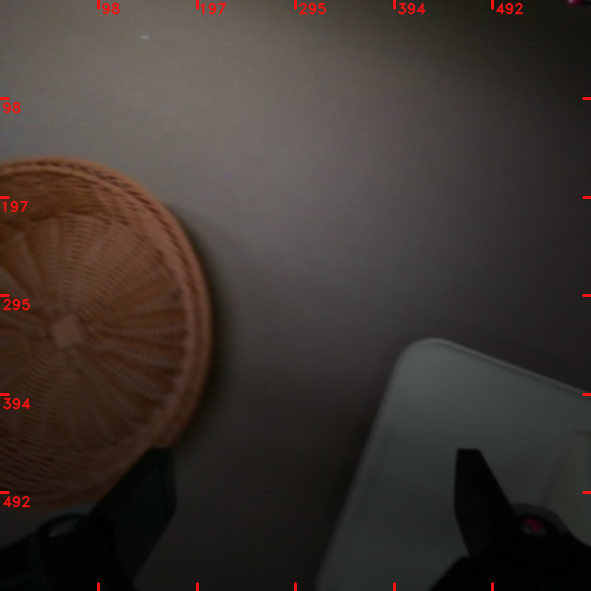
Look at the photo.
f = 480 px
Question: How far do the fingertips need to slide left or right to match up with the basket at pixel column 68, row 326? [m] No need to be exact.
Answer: 0.25 m to the left

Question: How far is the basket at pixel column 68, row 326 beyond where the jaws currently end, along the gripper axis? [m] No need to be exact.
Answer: 0.27 m

